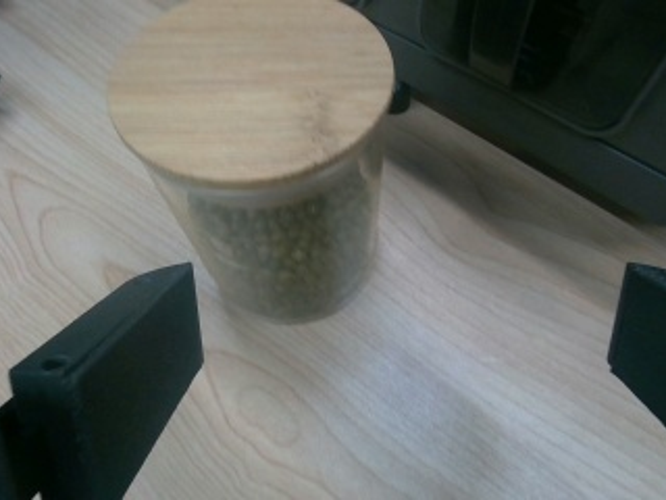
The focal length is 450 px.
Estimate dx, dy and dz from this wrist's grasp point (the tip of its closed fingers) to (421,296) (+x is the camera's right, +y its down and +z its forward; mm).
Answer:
(14, 10, 46)

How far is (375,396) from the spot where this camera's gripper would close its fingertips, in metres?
0.05

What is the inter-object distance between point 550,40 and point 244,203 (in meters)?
0.10

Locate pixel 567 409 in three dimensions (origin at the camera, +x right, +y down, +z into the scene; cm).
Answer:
(7.3, 4.9, 13.5)

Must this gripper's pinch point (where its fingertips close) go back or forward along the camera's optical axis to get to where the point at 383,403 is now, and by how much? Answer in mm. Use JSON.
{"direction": "forward", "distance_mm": 29}

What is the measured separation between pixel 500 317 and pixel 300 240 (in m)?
0.08

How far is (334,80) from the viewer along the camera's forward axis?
99mm

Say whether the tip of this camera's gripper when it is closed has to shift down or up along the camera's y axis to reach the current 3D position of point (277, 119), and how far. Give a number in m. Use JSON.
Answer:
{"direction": "up", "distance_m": 0.033}

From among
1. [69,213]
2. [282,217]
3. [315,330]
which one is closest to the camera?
[282,217]

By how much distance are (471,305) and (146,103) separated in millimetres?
115

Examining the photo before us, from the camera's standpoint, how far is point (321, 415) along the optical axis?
14.0cm

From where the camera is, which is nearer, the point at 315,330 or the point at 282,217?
the point at 282,217

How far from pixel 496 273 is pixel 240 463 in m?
0.10

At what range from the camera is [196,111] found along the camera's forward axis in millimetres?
97

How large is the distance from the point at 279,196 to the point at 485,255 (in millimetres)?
98

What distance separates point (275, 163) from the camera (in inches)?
3.49

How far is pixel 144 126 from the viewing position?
0.314ft

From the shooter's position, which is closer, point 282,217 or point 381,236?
point 282,217

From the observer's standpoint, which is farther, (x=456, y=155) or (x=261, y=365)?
(x=456, y=155)

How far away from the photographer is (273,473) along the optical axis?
0.436 feet

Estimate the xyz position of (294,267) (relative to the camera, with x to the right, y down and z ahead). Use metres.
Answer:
(-0.010, 0.005, 0.119)

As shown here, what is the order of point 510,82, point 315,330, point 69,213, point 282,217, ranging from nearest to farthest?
1. point 282,217
2. point 510,82
3. point 315,330
4. point 69,213

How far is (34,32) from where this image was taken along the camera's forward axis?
0.25 meters

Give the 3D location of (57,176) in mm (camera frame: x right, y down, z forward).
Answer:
(-114, -31, 196)

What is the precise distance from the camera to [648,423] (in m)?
0.13

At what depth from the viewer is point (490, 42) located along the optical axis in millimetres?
127

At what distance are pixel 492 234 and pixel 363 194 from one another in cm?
7.7
